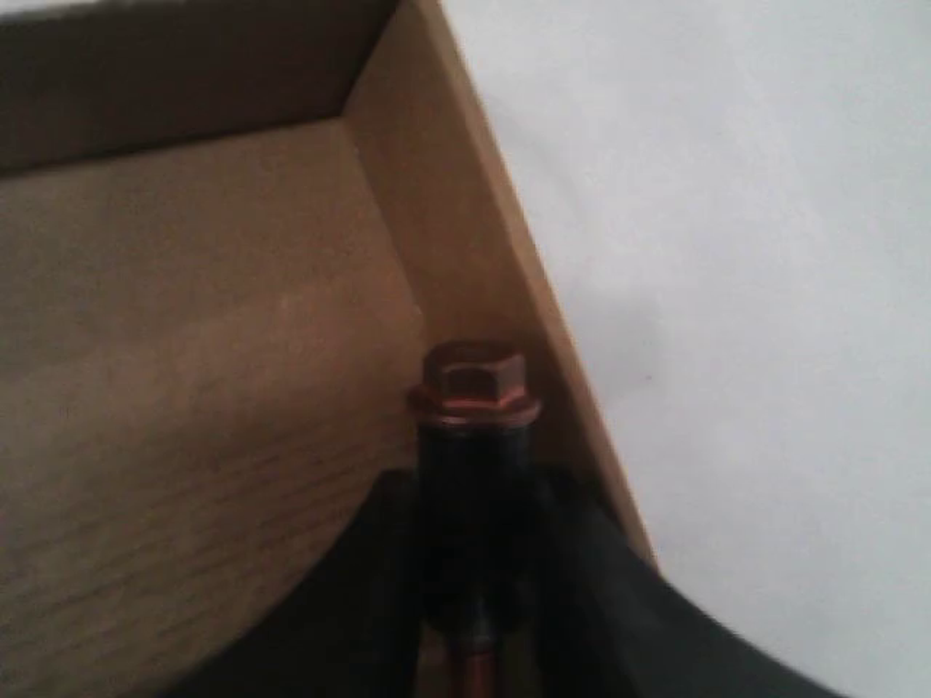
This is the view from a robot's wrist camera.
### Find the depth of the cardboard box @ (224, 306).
The depth at the cardboard box @ (224, 306) is 16.4 centimeters.

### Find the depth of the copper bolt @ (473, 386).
The depth at the copper bolt @ (473, 386) is 10.3 centimeters.

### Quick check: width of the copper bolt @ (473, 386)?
The estimated width of the copper bolt @ (473, 386) is 1.6 centimeters.

